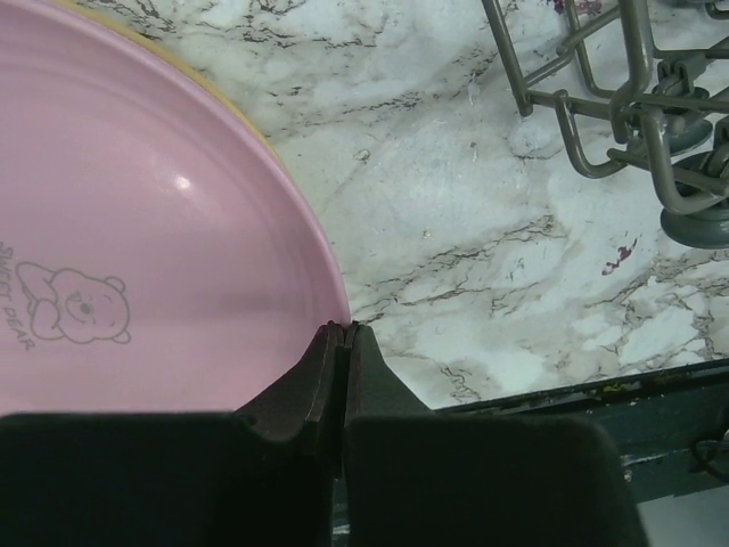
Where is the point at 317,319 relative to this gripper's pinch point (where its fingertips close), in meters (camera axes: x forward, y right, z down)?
(0.016, -0.012, -0.004)

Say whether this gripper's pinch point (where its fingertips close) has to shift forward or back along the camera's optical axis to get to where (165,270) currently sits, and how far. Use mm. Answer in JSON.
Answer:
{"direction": "forward", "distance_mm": 19}

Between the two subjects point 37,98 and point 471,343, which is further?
point 471,343

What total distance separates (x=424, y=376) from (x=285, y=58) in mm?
173

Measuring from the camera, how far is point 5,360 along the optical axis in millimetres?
175

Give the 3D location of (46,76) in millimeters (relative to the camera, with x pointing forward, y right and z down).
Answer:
(133, -97, -61)

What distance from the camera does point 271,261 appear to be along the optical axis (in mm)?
163

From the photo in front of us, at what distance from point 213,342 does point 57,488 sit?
160mm

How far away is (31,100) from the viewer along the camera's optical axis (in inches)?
5.38

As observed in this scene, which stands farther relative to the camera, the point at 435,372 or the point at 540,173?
the point at 435,372

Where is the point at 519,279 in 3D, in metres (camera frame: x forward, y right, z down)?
(0.235, 0.080, 0.000)

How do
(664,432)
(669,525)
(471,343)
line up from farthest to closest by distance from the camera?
(669,525) > (664,432) > (471,343)

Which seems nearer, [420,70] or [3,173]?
[3,173]

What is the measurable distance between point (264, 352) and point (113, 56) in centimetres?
11.4

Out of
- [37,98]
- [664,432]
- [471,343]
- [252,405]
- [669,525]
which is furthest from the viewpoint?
[669,525]

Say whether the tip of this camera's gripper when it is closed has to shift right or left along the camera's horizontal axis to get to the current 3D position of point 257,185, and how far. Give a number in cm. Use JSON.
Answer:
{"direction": "left", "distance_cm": 3.0}

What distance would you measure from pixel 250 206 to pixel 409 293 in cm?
9.6

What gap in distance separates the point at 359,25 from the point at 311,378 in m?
0.131

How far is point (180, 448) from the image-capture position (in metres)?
0.032

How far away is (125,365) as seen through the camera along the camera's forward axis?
18.6 centimetres

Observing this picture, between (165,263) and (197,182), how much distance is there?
35 millimetres

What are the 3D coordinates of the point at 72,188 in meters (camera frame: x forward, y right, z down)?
(0.151, -0.101, -0.031)

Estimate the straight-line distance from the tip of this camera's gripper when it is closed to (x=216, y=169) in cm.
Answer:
7.1

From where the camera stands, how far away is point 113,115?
14.2 cm

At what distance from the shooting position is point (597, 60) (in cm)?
18.9

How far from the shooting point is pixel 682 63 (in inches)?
6.40

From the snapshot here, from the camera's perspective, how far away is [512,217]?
8.47 inches
